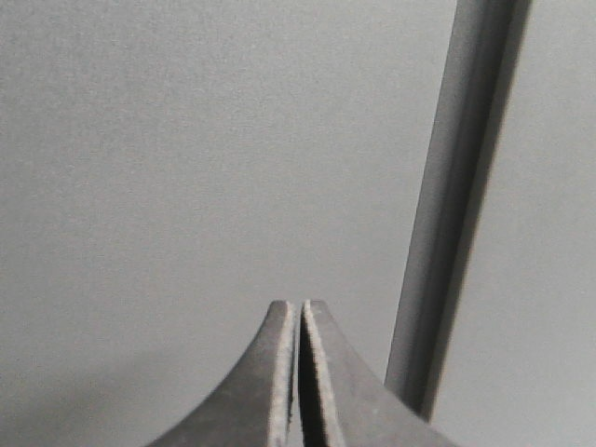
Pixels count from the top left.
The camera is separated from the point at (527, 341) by 30.7 cm.
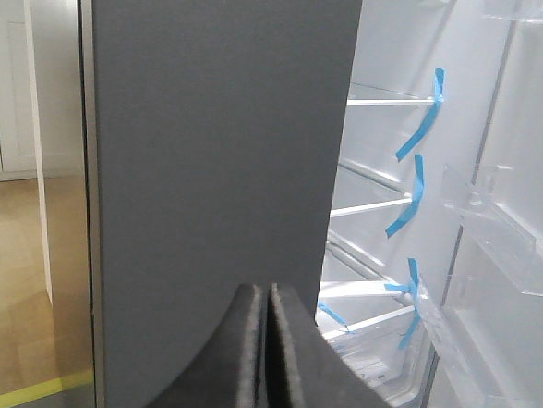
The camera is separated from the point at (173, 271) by 69.8 cm.
